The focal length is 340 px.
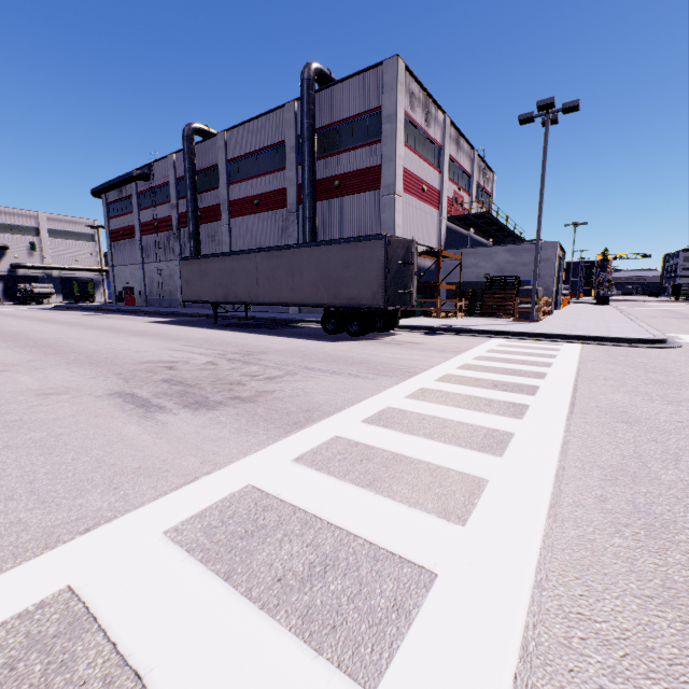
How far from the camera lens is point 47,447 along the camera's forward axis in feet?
13.5

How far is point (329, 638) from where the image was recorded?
1832 millimetres

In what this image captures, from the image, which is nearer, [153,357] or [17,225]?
[153,357]

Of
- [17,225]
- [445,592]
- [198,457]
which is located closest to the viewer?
[445,592]

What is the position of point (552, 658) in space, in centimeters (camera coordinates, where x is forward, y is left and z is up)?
(173, -105, -158)

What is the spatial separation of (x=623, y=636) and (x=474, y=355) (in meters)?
8.55

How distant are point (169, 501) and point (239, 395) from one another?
3.17 meters

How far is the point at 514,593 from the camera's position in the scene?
2.10 metres

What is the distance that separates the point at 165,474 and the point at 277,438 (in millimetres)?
1296

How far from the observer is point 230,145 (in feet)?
94.4

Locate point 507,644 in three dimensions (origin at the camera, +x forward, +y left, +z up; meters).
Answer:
(1.80, -0.85, -1.57)

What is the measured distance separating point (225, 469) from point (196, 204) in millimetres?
32235

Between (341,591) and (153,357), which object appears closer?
(341,591)

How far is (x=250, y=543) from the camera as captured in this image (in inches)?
99.8

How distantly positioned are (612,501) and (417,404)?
291cm

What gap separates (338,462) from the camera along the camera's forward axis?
12.3 feet

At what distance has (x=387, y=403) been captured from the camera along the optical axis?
5.73 m

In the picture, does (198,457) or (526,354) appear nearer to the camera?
(198,457)

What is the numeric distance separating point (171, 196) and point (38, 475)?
37519 mm

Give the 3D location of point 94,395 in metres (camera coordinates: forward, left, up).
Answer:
(6.19, 4.50, -0.92)

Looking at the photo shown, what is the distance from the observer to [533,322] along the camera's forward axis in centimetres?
1734

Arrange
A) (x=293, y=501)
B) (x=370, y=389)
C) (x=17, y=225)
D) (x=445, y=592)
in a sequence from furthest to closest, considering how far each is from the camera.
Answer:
(x=17, y=225) > (x=370, y=389) > (x=293, y=501) > (x=445, y=592)

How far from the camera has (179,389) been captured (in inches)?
259
